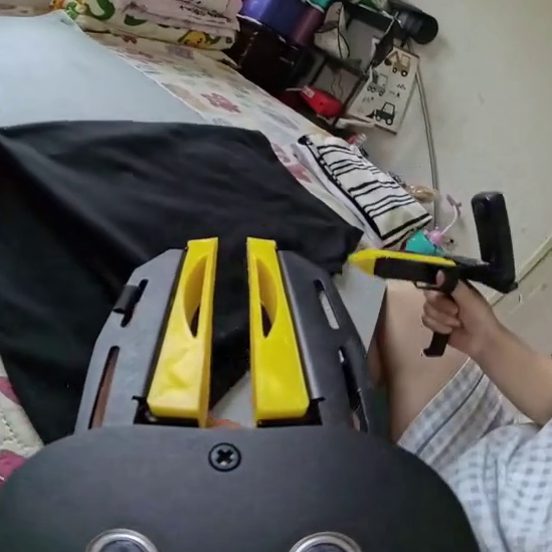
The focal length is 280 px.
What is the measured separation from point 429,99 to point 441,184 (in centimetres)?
77.5

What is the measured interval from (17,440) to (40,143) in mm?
341

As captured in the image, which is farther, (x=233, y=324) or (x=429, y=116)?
(x=429, y=116)

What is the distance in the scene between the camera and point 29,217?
224 mm

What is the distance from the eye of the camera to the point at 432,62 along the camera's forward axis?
187.7 centimetres

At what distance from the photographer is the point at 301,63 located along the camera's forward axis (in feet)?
6.99

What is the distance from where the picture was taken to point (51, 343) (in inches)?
7.13

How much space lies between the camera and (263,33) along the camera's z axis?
1.60 m

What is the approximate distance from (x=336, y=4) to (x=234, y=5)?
1170mm

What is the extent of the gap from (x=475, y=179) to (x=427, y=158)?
473mm

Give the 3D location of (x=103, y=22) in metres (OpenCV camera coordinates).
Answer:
(-0.773, -1.172, 0.790)

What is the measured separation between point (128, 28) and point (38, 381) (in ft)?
5.15

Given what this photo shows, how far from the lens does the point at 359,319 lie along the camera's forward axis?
45.7 centimetres

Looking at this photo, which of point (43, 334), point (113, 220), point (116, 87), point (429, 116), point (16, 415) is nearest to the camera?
point (16, 415)

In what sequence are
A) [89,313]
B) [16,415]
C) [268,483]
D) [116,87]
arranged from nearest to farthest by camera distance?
[268,483]
[16,415]
[89,313]
[116,87]

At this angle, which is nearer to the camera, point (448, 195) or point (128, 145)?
point (128, 145)

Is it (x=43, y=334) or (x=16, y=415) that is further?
(x=43, y=334)

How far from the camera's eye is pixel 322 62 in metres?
2.31

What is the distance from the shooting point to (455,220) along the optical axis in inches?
86.67

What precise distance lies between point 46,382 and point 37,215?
7.32 inches

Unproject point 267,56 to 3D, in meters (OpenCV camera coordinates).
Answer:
(-0.004, -1.748, 1.836)

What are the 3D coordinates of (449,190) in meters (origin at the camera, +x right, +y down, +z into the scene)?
(1.589, -0.699, 2.223)

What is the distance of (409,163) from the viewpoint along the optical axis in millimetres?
2320
